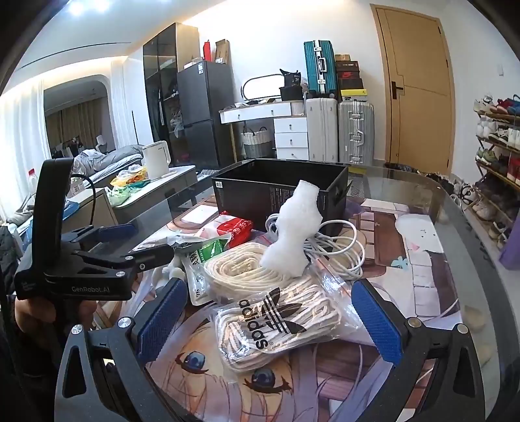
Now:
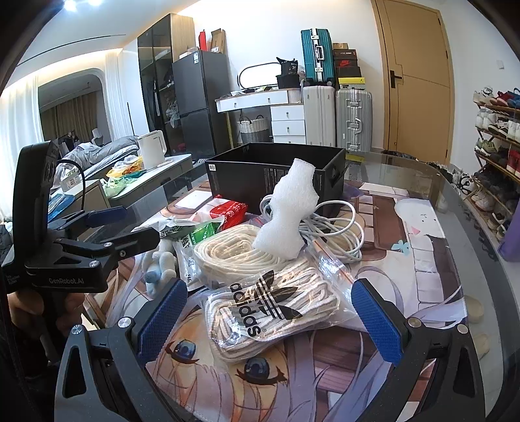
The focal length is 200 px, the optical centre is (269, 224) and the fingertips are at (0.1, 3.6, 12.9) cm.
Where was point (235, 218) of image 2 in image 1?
[242, 235]
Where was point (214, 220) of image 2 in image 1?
[221, 237]
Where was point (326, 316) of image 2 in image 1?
[328, 330]
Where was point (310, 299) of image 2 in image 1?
[314, 314]
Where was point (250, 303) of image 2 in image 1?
[258, 318]
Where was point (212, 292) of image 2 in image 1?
[221, 307]
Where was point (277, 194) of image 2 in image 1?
[283, 214]
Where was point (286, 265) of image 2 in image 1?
[291, 282]
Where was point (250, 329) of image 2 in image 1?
[258, 343]
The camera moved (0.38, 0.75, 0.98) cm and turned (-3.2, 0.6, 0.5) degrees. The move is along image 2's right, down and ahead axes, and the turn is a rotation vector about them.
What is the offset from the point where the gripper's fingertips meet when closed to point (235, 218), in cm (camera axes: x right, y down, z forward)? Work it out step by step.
In image 1: (242, 235)
Lens distortion: small
With the camera's turn undone = (242, 235) rotated by (3.2, -0.6, -0.5) degrees = (240, 224)
Disparity in y = 224 - 218 = 6 px, too small to triangulate
Depth by eye: about 24.0 cm
Right of the camera = (x - centre x) * depth / focal length = (235 - 269) * 24.0 / 200 = -4.1 cm
Down from the camera = (y - centre y) * depth / focal length = (218 - 224) * 24.0 / 200 = -0.7 cm
Offset = (right, down, depth) - fingertips = (-4.1, -0.7, 24.0) - (0.1, 3.6, 12.9) = (-4.2, -4.3, 11.1) cm
Between the fingers? no
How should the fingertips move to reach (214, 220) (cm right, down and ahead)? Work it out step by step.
In image 1: (221, 237)
Lens distortion: small
With the camera's turn undone = (221, 237) rotated by (3.2, -0.6, -0.5) degrees = (219, 226)
Disparity in y = 226 - 220 = 6 px, too small to triangulate
Depth by eye: about 22.7 cm
Right of the camera: about -6.5 cm
Down from the camera: about -0.5 cm
Offset = (right, down, depth) - fingertips = (-6.5, -0.5, 22.7) - (0.1, 3.6, 12.9) = (-6.6, -4.1, 9.8) cm
Between the fingers? no
